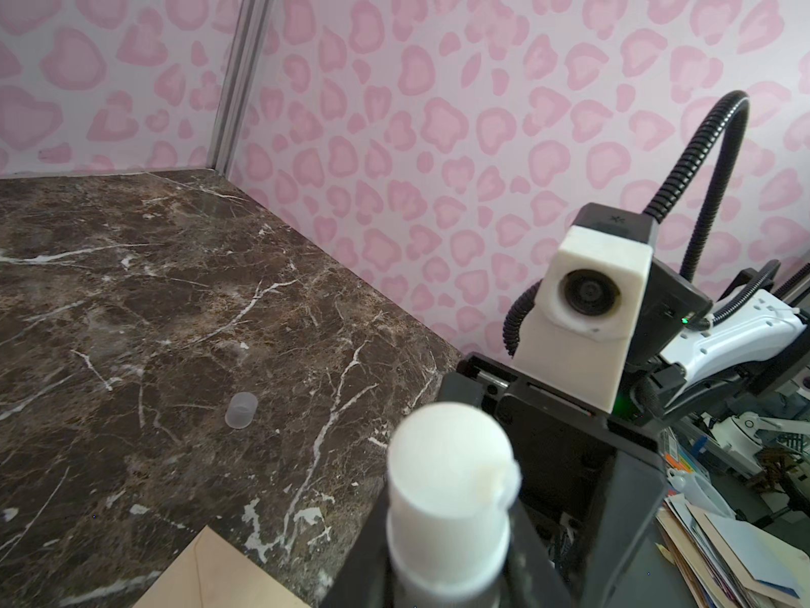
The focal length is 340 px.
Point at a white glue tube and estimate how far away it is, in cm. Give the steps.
Location: (452, 467)
Opposite edges: (389, 504), (509, 506)
Apparent span = √((509 − 389)² + (506 − 504)²) = 120 px
Real span ≈ 2.1 cm
Depth = focal length × real span / apparent span = 340 × 2.1 / 120 = 6.0 cm
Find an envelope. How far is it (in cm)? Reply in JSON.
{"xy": [212, 577], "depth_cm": 26.0}
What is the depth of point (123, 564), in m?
0.242
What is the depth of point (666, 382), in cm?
25.9
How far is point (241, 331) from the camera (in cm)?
44.0
